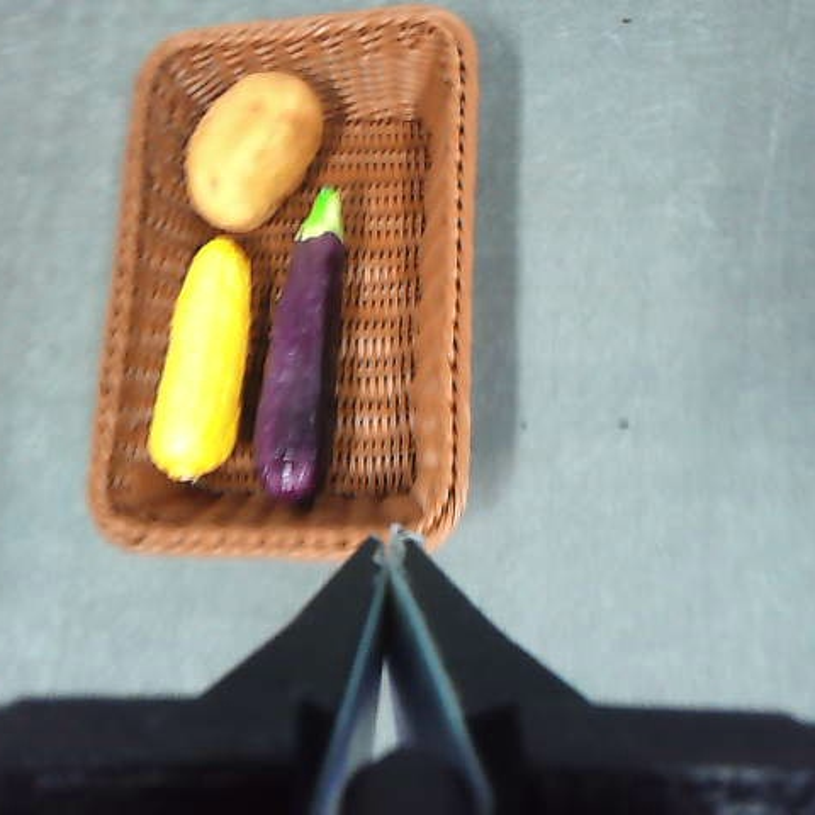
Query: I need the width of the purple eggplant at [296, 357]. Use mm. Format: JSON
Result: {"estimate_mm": 34}
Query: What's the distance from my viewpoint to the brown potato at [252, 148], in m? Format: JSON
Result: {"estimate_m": 0.405}
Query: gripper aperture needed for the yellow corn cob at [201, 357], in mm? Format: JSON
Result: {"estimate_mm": 41}
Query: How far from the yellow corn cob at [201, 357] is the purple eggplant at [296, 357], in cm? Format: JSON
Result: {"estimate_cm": 5.1}
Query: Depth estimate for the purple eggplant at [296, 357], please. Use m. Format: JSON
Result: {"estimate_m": 0.394}
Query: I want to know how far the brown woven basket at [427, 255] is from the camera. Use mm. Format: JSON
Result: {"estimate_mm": 418}
